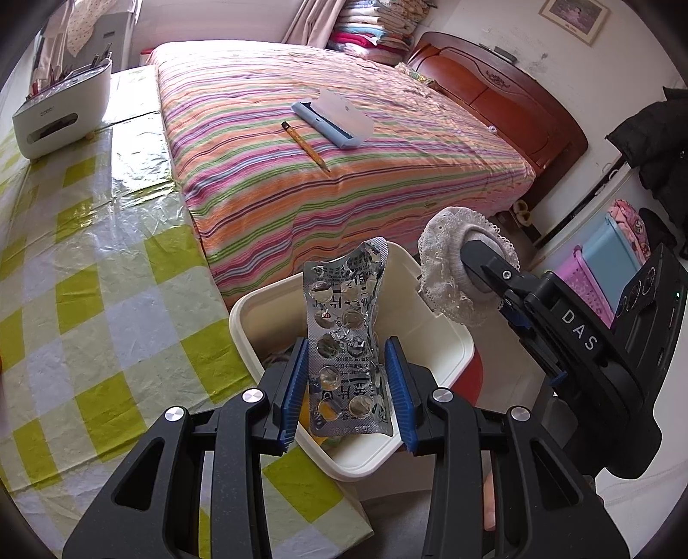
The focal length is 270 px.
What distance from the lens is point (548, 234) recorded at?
1332 millimetres

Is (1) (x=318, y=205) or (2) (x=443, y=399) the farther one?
(1) (x=318, y=205)

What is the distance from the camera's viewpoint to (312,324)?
121 millimetres

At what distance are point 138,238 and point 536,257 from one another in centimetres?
169.2

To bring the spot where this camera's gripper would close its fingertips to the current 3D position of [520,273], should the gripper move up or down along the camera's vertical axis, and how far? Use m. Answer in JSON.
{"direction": "up", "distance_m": 0.039}

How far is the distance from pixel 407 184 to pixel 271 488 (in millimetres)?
510

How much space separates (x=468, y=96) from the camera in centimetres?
153.1

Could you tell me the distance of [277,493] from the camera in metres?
0.14

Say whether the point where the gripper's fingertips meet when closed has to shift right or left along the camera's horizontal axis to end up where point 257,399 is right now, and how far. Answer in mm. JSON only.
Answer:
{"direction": "left", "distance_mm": 27}

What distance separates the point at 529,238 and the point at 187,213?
218.3 centimetres

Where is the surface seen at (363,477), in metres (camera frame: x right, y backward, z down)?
(0.013, -0.153, 0.140)

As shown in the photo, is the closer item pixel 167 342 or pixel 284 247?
pixel 167 342

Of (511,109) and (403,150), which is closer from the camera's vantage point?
(403,150)

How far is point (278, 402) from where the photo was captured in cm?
7.6

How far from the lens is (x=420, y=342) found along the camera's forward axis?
32.6 centimetres

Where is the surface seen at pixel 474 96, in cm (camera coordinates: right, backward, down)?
(100.5, -150.5, -144.5)

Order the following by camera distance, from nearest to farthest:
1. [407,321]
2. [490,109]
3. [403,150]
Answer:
[407,321]
[403,150]
[490,109]

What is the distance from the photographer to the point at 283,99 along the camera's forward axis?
44.6cm

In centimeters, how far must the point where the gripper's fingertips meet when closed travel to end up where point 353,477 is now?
10.4

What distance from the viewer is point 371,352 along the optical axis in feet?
0.39

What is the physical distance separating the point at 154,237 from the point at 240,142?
0.20m

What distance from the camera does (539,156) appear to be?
134.0cm

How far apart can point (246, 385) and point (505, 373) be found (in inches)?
42.85

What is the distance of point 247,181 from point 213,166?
6.5cm

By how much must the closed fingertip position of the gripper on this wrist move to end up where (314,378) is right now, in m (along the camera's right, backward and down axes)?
(-0.013, 0.017, 0.008)

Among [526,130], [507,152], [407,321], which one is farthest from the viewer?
[526,130]

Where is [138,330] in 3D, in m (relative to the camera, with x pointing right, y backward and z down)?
(-0.163, -0.159, 0.038)
